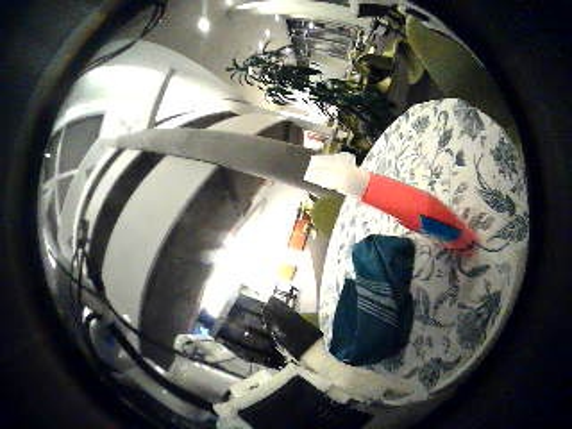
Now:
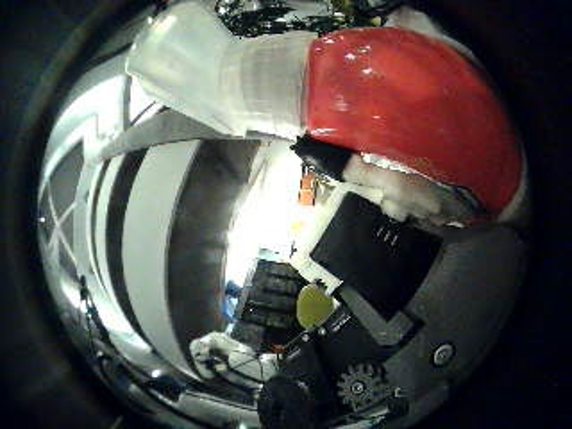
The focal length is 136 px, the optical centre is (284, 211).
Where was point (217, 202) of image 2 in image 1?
[214, 226]
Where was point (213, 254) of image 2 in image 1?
[197, 275]
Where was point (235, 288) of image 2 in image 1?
[207, 319]
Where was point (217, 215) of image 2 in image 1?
[211, 238]
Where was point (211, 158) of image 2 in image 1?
[219, 184]
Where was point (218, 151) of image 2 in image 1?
[228, 179]
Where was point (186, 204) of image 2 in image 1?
[188, 219]
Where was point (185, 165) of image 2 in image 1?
[197, 183]
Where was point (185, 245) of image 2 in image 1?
[174, 257]
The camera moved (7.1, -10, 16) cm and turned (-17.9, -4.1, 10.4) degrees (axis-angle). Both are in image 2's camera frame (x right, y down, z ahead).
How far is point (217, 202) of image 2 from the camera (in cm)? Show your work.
In image 1: (214, 226)
Lens distortion: small
Corrected for the turn = (214, 226) rotated by (17.9, 4.1, -10.4) degrees = (226, 195)
Parallax in x = 226 − 217 = 9 px, too small to triangulate
Estimated depth ≈ 222.0 cm
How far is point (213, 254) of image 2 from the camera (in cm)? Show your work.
In image 1: (197, 275)
Lens distortion: too large to triangulate
Estimated depth ≈ 232.9 cm
